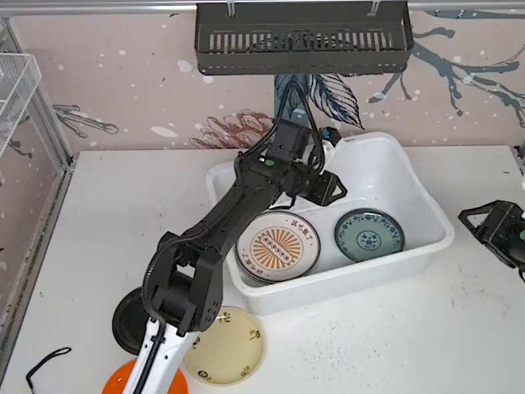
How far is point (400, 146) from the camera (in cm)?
104.7
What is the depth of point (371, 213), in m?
1.11
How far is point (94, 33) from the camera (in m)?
1.01
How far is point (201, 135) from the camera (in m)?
1.24
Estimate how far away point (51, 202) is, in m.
1.21
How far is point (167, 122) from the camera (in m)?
1.21
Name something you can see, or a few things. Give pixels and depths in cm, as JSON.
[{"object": "cream yellow plate", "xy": [228, 352], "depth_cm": 90.0}, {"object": "black hanging wire basket", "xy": [232, 37], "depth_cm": 95.6}]
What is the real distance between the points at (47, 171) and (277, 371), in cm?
80.3
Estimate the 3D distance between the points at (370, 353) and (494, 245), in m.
0.35
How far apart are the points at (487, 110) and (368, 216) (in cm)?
40.9
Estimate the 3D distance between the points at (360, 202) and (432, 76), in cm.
33.2
